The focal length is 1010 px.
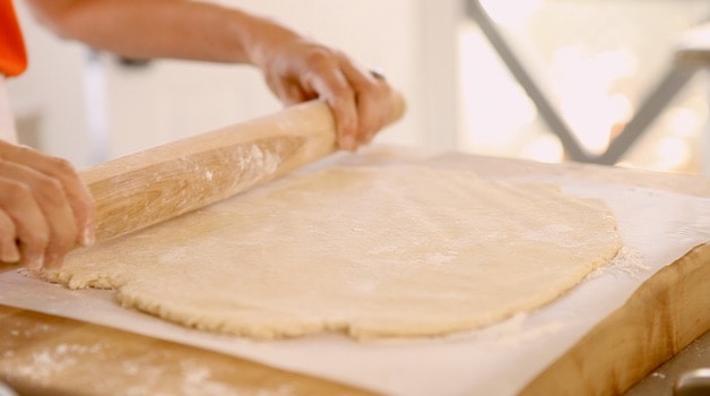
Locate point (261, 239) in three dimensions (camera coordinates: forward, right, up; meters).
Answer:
(1.08, -0.10, -0.04)

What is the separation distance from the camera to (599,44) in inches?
143

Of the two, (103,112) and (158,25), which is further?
(103,112)

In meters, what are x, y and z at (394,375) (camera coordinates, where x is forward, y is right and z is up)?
(0.77, 0.03, -0.13)

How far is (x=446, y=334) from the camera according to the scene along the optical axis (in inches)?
32.9

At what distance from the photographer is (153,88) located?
2.82m

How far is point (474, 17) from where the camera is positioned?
3787mm

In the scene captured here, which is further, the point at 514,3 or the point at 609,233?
the point at 514,3

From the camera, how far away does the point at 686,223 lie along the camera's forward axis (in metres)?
1.10

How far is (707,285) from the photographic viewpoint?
1006 mm

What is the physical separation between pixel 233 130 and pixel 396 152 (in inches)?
12.6

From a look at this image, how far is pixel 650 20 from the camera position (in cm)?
350

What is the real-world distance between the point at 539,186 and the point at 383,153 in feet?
0.99

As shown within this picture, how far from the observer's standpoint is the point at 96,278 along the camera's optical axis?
100 cm

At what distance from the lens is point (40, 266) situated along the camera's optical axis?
0.95m

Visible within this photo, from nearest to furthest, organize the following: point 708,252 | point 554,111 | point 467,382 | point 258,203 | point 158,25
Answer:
1. point 467,382
2. point 708,252
3. point 258,203
4. point 158,25
5. point 554,111

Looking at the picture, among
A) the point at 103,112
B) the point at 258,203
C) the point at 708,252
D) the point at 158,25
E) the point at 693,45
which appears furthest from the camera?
the point at 103,112

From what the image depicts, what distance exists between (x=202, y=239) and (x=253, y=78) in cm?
202

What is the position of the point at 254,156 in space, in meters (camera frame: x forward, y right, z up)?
(1.25, -0.12, 0.05)

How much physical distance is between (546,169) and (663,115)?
2.33 metres

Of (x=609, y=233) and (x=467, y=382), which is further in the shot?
(x=609, y=233)

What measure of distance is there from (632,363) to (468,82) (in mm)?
3063

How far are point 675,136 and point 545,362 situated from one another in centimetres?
301
